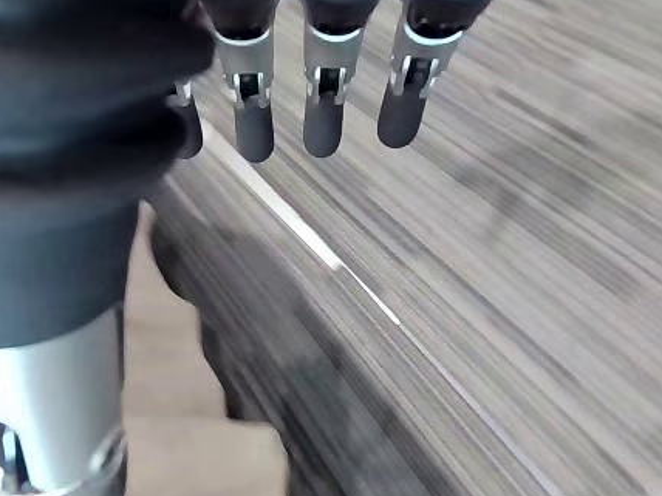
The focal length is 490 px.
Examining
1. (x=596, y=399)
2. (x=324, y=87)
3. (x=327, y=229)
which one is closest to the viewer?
(x=324, y=87)

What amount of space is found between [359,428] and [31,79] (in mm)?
612

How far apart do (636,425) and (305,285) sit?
1.275 ft

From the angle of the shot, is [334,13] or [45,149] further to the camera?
[334,13]

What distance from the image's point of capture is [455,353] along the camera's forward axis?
57.7 cm

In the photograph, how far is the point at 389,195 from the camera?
66.2 centimetres

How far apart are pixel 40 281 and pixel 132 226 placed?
14 mm

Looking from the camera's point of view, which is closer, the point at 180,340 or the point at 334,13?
the point at 334,13

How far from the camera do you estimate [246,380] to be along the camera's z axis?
68.6 cm

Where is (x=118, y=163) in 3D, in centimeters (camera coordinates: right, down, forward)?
(-2.3, -0.9, 5.1)

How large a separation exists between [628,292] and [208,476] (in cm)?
44.1

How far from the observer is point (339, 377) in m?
0.63

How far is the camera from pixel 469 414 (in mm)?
555

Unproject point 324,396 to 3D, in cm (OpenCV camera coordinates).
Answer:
(-1.0, 19.2, 63.2)

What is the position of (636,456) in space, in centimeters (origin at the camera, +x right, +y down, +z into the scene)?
(27.9, 19.3, 48.7)

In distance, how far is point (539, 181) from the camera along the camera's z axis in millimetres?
586

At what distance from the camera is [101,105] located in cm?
4.7

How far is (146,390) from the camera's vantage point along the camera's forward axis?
0.45 meters

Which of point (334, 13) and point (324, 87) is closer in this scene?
point (334, 13)

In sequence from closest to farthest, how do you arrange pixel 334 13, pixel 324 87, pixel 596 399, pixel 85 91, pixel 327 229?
pixel 85 91 < pixel 334 13 < pixel 324 87 < pixel 596 399 < pixel 327 229

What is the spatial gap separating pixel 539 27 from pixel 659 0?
0.382ft

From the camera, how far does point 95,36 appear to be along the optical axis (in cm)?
4.3

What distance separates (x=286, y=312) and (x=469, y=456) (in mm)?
285
